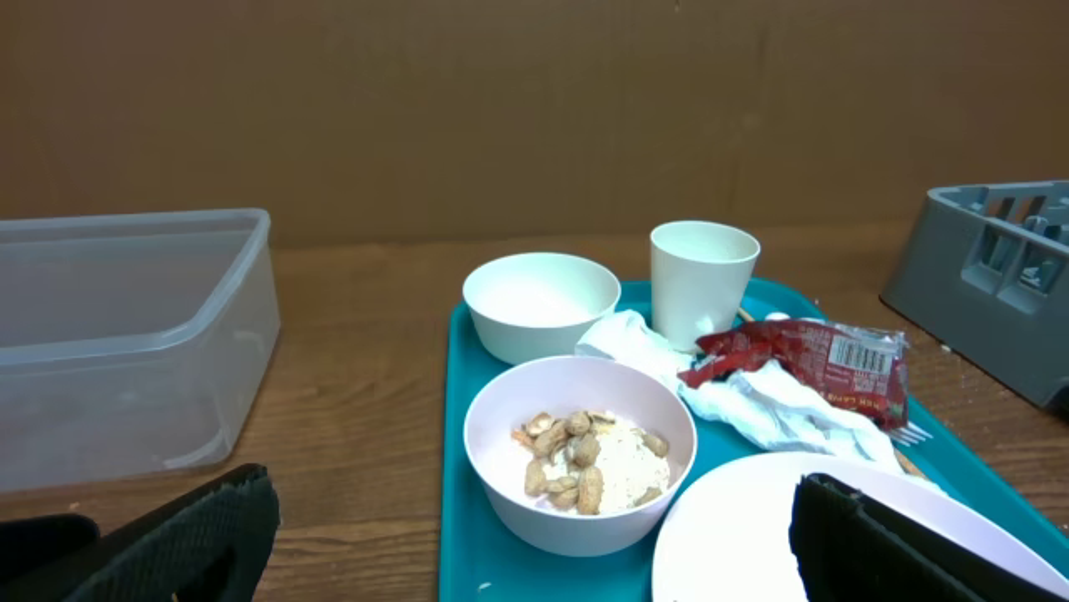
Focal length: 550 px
- If the robot turned its wrist camera as little as possible so that the cup just slipped out of view, would it turn right or left?
- left
- Compared with the spot now at the image centre, does the cup slip out of the picture later or earlier when the camera turns right?
- later
